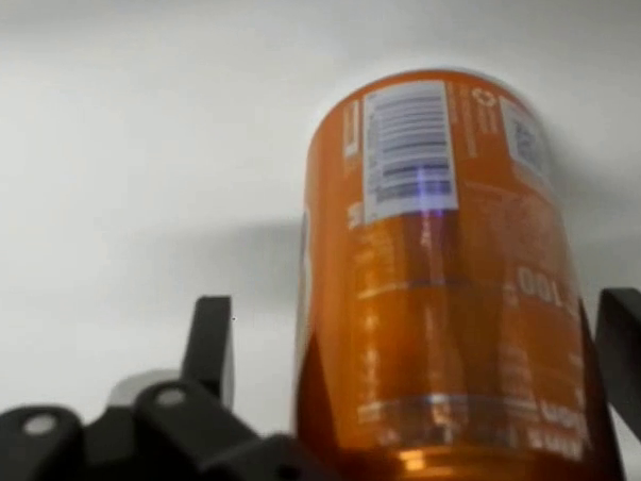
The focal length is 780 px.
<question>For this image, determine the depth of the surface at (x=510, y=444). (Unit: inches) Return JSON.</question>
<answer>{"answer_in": 4.8}</answer>
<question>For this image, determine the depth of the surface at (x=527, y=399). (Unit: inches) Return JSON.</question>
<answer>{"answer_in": 5.0}</answer>
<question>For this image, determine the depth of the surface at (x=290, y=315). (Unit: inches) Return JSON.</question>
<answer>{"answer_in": 9.6}</answer>
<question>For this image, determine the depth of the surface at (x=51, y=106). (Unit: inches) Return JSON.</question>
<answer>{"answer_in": 7.3}</answer>
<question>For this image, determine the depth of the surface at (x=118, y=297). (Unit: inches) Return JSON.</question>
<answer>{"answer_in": 9.5}</answer>
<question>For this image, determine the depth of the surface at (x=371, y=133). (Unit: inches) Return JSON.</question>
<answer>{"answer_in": 6.6}</answer>
